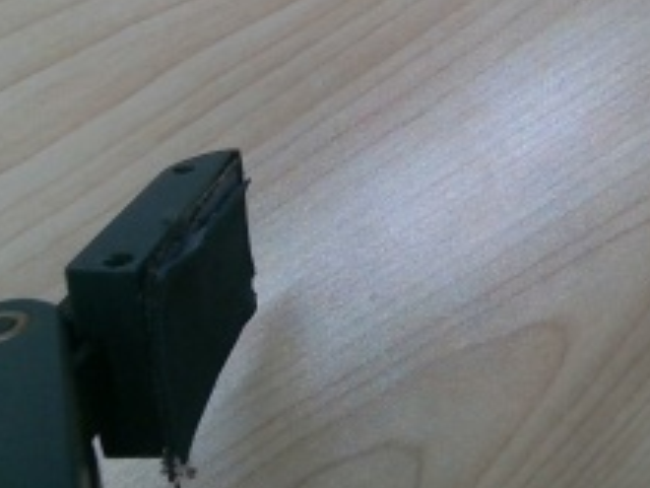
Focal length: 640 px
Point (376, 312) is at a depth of 13.3 centimetres.
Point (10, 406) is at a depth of 6.6 centimetres.
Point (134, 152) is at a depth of 14.9 centimetres.
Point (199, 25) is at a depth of 15.9 centimetres.
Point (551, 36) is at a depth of 15.2 centimetres.
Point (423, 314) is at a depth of 13.2 centimetres.
